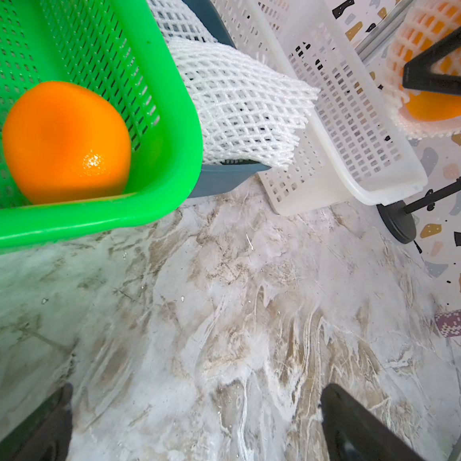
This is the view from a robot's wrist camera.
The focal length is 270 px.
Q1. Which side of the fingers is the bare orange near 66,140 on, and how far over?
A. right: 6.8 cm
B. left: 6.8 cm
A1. B. left: 6.8 cm

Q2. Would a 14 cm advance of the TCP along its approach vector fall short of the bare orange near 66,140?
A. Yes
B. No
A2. B. No

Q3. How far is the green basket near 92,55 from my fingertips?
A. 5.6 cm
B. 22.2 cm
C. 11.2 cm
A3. B. 22.2 cm

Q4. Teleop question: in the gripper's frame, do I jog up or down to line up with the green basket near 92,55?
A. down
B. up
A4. B. up

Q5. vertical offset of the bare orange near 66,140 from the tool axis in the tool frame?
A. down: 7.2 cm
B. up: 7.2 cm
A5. B. up: 7.2 cm

